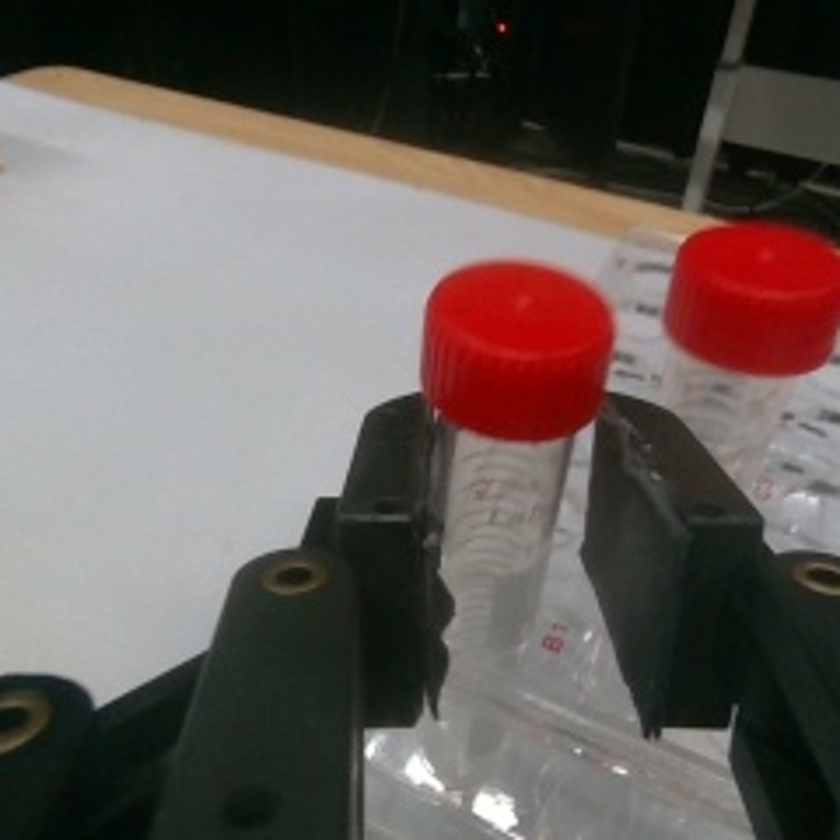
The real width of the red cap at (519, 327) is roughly 1.7cm.
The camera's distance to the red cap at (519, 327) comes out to 7.0cm.
